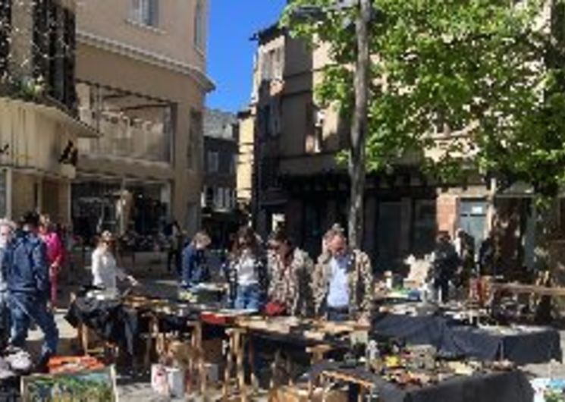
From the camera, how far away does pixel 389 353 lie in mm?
10016

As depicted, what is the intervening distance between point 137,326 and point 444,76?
829 centimetres

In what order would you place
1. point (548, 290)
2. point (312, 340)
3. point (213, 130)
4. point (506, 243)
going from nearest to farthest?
point (312, 340)
point (548, 290)
point (506, 243)
point (213, 130)

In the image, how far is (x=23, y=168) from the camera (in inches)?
856

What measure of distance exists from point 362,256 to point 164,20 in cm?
2160

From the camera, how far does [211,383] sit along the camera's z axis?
40.0 ft

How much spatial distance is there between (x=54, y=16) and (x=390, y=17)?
856cm

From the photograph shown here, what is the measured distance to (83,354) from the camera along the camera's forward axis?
43.2 ft

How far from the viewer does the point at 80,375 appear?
28.0ft

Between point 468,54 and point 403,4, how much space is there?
5.06 feet

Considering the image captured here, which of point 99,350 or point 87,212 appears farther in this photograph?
point 87,212

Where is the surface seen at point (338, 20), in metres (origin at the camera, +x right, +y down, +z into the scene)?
(1.09, -3.50, 19.73)

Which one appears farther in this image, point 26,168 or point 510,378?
point 26,168

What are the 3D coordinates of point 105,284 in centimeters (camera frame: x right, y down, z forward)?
(-250, 117, 1427)

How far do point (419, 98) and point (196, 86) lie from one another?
15.2 metres

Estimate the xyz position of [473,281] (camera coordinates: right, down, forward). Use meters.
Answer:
(3.69, 1.56, 19.58)

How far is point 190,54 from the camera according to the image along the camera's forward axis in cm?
3266

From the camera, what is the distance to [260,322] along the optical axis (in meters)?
11.3

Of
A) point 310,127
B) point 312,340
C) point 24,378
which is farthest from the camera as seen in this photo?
point 310,127

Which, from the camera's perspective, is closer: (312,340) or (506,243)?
(312,340)

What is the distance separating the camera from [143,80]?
101ft

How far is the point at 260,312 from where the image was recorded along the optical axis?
483 inches

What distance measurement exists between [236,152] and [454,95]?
4674 centimetres
